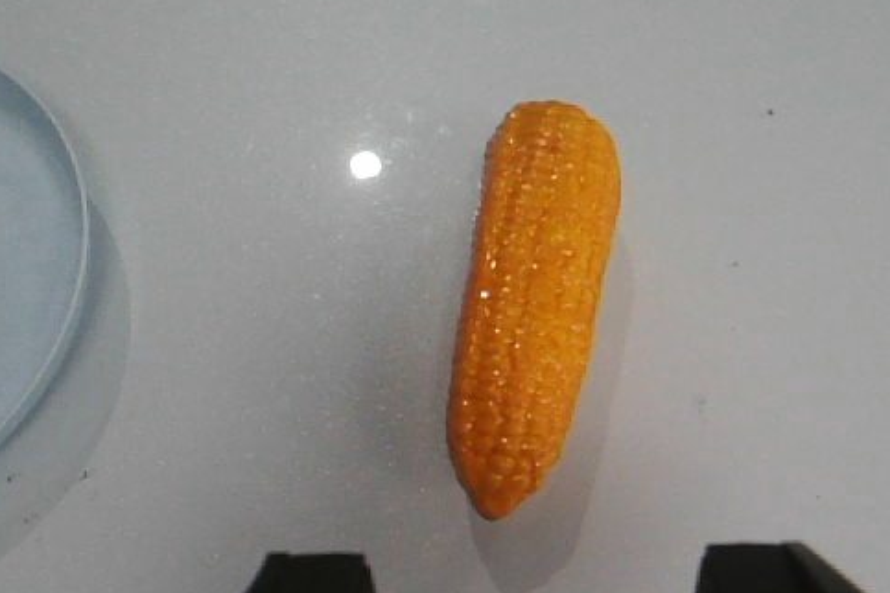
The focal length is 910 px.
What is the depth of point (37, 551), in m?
0.28
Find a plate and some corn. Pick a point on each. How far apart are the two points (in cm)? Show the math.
Plate: pixel (8, 188), depth ≈ 32.3 cm
Corn: pixel (551, 166), depth ≈ 28.2 cm
Difference across the image ≈ 19.0 cm
Depth difference = 32.3 - 28.2 = 4.1 cm
Straight-line distance = √(difference across the image² + depth difference²) = √(19.0² + 4.1²) = 19.4 cm
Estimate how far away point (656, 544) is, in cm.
28.6
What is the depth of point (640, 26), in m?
0.35
